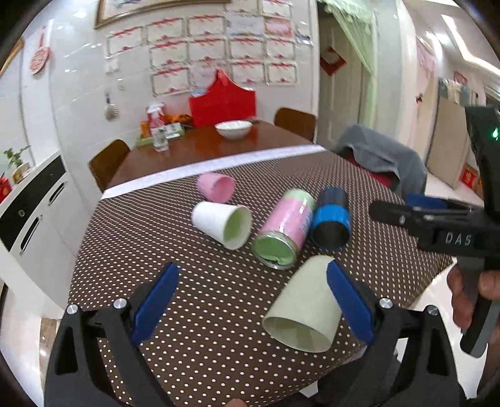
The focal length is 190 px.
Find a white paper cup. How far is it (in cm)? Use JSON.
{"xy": [302, 318], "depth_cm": 15.0}
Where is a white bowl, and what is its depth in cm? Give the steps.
Pixel: (235, 129)
Endpoints: (217, 131), (251, 128)
Apparent span = √((251 - 217)² + (131 - 128)²) = 34 px
Actual span ≈ 15.2 cm
Depth = focal length × actual span / apparent span = 190 × 15.2 / 34 = 84.9 cm
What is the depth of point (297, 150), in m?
0.679
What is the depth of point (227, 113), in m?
1.088
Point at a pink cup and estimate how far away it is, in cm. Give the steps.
Pixel: (216, 187)
Endpoints: (196, 183), (233, 191)
Apparent span = √((233 - 196)² + (191 - 183)²) = 38 px
Actual span ≈ 8.7 cm
Depth = focal length × actual span / apparent span = 190 × 8.7 / 38 = 43.5 cm
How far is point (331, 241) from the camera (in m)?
0.300
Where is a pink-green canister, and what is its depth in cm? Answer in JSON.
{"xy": [278, 243], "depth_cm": 26.3}
